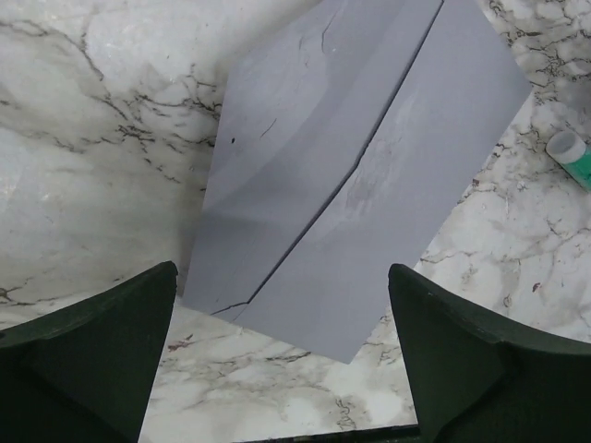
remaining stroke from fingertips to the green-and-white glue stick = 11.7 cm
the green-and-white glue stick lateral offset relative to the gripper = right 19.1 cm
